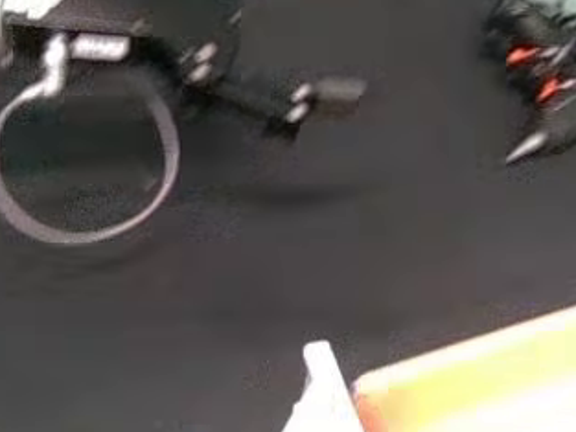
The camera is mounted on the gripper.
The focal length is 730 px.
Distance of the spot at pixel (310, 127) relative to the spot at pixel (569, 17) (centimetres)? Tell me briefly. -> The estimated distance from the spot at pixel (310, 127) to the spot at pixel (569, 17) is 19.1cm.
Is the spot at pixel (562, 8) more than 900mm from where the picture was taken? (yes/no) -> no
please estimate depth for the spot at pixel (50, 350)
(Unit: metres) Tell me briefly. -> The distance between the lens and the spot at pixel (50, 350) is 0.305m.
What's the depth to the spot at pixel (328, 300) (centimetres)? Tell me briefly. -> Relative to the camera, the spot at pixel (328, 300) sits at a depth of 34.1cm.
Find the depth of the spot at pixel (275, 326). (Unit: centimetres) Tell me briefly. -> The spot at pixel (275, 326) is at a depth of 32.6cm.
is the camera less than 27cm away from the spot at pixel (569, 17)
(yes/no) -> no
